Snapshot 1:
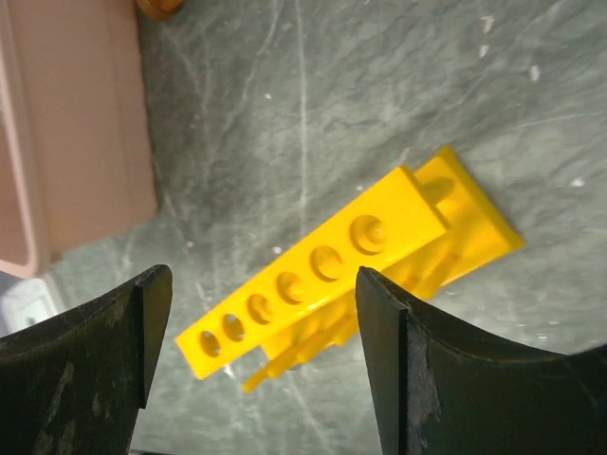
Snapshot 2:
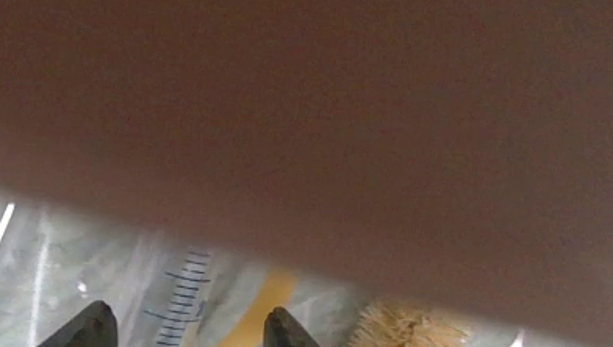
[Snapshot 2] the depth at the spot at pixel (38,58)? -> Estimated at 5.6 in.
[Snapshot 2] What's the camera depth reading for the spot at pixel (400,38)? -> About 6.6 in.
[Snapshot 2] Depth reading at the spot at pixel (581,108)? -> The camera is 7.4 in from the spot at pixel (581,108).
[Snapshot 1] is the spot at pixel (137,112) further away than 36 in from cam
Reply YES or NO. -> NO
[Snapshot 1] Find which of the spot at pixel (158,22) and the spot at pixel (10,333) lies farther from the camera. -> I think the spot at pixel (10,333).
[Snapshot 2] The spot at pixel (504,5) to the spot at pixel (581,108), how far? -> I'd say 1.5 in.
